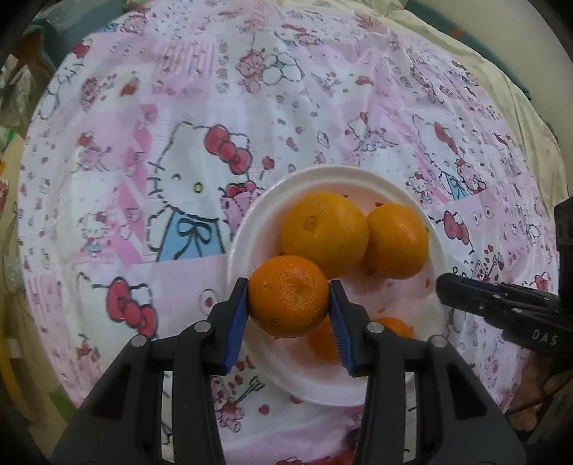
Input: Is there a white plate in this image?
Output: Yes
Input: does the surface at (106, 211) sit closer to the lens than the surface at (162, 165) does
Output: Yes
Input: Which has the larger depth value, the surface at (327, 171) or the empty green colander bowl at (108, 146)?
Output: Empty green colander bowl not visible
